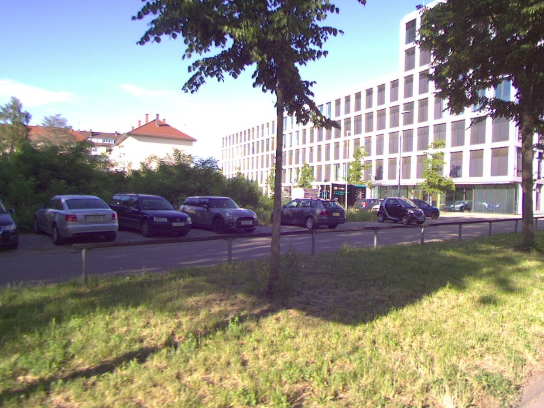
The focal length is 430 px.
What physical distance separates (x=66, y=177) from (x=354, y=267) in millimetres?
18641

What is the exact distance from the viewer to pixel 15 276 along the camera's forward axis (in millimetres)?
8115

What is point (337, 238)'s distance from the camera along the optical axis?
17006 mm

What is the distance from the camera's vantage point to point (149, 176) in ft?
108

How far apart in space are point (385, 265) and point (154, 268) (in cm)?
481

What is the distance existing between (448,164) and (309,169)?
2308cm

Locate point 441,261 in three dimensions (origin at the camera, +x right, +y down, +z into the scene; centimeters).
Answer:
(357, 117, 922)

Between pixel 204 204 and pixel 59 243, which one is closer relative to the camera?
pixel 59 243

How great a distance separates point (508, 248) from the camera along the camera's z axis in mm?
12460

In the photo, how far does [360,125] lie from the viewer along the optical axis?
6545 cm

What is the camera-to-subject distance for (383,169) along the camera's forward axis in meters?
61.0

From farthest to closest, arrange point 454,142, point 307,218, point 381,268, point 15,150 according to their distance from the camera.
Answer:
point 454,142, point 15,150, point 307,218, point 381,268

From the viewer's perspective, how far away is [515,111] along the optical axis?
44.6 feet

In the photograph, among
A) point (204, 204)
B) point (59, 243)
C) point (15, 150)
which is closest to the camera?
point (59, 243)

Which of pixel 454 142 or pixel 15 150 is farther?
pixel 454 142

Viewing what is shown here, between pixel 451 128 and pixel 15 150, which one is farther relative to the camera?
pixel 451 128

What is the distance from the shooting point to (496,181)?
45225 millimetres

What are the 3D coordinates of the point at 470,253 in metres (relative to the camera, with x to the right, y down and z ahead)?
(4.93, 1.19, 10.83)

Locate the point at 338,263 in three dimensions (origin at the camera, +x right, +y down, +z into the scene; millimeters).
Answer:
(1276, 1097, 8306)

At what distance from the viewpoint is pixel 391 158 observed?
5960 cm

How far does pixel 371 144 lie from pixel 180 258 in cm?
5543

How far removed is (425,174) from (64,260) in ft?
133

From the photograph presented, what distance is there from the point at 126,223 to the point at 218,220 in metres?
3.55
